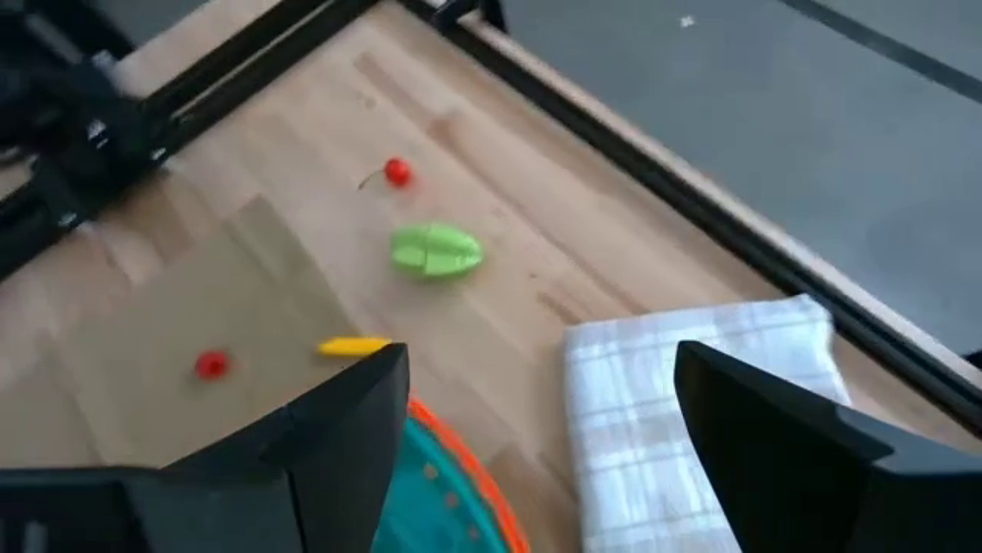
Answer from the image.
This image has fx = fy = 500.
> what's the forward distance to the white checked cloth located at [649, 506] from the fingertips along the approach axis
Report lengths in mm.
163 mm
> Estimate the sideways and vertical offset of the white checked cloth from the gripper's line of sight. Report lengths in mm.
right 89 mm, then down 206 mm
